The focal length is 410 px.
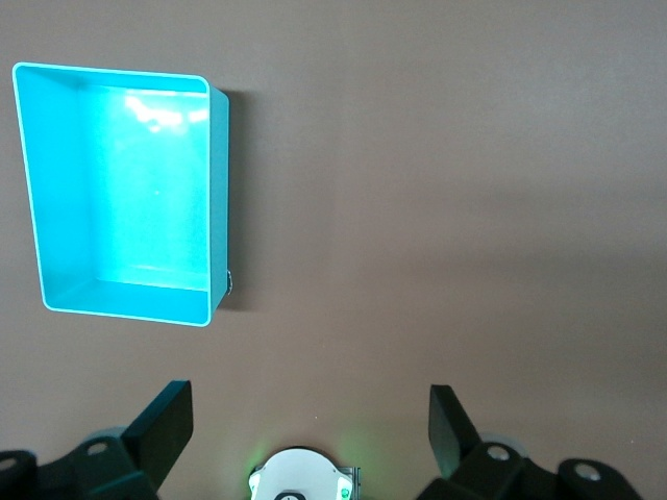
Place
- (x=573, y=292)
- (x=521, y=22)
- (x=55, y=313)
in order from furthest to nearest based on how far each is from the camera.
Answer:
(x=55, y=313) → (x=573, y=292) → (x=521, y=22)

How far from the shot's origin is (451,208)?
1.937 feet

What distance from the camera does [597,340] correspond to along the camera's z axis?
0.63m

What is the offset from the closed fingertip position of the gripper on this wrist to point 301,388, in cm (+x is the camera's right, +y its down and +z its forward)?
(-4.9, 16.5, 52.1)

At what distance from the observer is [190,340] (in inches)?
26.50

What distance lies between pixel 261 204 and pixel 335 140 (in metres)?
0.14

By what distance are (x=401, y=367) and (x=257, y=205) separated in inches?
13.69

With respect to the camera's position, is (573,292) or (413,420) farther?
(413,420)

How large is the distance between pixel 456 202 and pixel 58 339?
0.70 meters

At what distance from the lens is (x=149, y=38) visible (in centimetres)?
55.1

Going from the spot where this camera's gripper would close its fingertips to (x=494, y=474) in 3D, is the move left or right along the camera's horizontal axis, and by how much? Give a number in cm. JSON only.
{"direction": "right", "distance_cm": 4.8}

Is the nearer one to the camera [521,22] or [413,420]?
[521,22]

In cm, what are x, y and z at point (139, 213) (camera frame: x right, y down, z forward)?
(-30.5, -6.4, 62.1)

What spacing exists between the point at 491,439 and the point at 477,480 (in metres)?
0.69

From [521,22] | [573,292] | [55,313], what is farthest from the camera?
[55,313]

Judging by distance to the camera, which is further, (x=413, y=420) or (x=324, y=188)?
(x=413, y=420)

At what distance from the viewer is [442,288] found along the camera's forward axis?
62.3cm

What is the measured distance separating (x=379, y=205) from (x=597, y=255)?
1.094 feet

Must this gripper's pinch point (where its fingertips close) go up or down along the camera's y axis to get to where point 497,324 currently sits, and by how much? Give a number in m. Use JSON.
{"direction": "down", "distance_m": 0.048}

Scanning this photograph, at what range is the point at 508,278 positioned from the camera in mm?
614

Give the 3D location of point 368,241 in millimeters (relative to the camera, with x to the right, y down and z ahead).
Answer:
(48, -20, 611)

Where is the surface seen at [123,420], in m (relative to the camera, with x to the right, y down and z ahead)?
(-0.386, 0.301, 0.726)

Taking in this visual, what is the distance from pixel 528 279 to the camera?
61.2 centimetres

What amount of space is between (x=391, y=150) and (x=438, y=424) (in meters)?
0.48

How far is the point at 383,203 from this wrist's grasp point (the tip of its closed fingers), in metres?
0.46

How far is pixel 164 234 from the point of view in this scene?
628 mm

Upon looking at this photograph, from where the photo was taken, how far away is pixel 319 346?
0.66m
